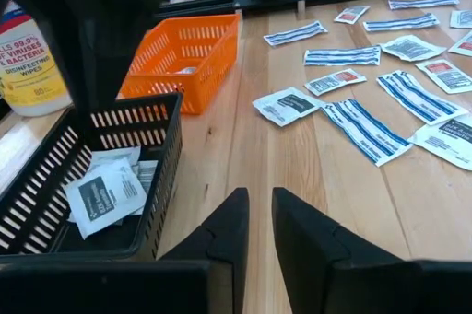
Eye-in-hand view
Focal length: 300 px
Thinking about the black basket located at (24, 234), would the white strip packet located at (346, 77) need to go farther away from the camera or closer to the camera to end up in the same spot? closer
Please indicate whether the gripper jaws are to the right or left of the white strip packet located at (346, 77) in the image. left
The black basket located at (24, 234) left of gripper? Yes
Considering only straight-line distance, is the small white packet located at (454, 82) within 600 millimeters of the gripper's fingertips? Yes
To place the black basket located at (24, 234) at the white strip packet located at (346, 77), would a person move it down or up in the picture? up
